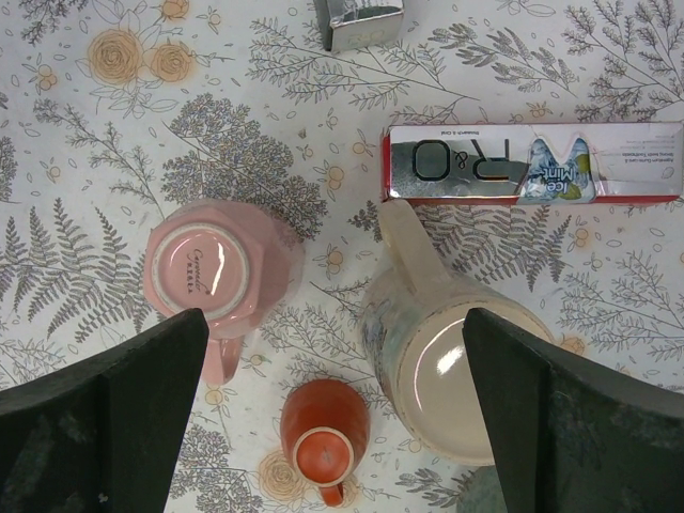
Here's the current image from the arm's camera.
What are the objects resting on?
A white surface with a plant and flower pattern
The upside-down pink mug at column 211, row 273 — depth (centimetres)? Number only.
22.3
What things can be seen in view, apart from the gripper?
Pink mug, orange-red mug, large cream mug, Ice Mint box, silvery box-like object at the top, part of a greenish object at the bottom
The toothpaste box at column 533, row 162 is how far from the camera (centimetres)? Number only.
29.1
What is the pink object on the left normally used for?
It is normally used for drinking hot or cold drinks.
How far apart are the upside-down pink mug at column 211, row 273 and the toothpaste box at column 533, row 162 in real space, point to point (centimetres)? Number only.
20.7
